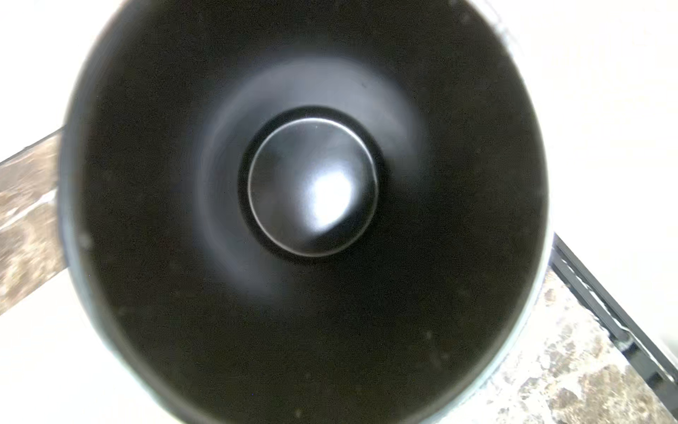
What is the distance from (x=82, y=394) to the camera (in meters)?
0.262

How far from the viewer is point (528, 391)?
23.3 centimetres

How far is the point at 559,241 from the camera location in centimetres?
26.5

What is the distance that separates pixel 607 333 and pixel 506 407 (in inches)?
5.06

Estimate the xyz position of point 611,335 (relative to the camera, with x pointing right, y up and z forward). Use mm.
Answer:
(279, -121, 242)

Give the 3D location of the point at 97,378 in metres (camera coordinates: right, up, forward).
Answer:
(-0.271, -0.177, 0.264)

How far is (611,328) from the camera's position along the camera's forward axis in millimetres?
243

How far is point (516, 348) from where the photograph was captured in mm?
244

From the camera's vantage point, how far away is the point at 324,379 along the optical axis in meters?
0.068

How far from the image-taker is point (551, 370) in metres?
0.236

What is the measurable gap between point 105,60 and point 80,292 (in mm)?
48

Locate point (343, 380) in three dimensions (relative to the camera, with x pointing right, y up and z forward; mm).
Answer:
(1, -46, 68)

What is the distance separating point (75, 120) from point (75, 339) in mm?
374

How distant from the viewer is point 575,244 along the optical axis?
0.860 feet

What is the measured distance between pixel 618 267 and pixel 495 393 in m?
0.186

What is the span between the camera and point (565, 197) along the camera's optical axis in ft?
0.861

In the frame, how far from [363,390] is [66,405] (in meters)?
0.398
